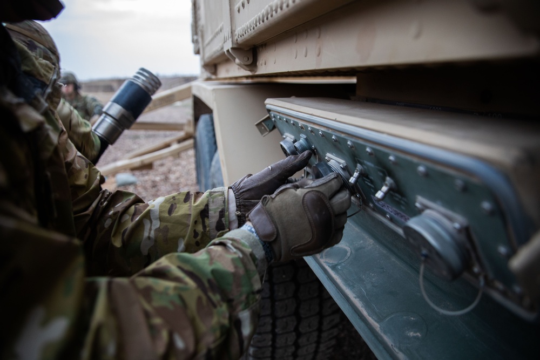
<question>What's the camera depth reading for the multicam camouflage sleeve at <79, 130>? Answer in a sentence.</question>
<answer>As far as I can tell, the multicam camouflage sleeve at <79, 130> is 1.239 m from the camera.</answer>
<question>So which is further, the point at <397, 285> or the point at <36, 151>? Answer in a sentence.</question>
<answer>Of the point at <397, 285> and the point at <36, 151>, the more remote from the camera is the point at <397, 285>.</answer>
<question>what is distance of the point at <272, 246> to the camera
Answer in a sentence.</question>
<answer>In this image, the depth of the point at <272, 246> is roughly 0.790 m.</answer>
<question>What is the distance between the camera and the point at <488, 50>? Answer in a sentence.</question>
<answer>From the lens, the point at <488, 50> is about 0.489 m away.</answer>
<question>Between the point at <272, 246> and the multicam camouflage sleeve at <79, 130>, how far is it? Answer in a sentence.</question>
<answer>A string stretched from the multicam camouflage sleeve at <79, 130> to the point at <272, 246> would measure 0.732 m.</answer>
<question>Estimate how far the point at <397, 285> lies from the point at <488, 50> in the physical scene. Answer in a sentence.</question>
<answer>The 3D distance between the point at <488, 50> and the point at <397, 285> comes to 0.521 m.</answer>
